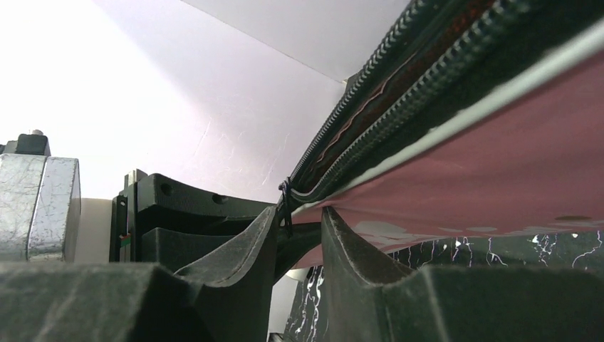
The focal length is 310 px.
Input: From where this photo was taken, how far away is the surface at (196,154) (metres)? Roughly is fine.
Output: 0.75
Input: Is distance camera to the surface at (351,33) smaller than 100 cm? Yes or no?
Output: Yes
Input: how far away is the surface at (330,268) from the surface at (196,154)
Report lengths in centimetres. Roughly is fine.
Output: 71
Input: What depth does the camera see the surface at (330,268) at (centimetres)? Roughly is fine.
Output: 10
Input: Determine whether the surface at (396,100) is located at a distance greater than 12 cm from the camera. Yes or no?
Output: No
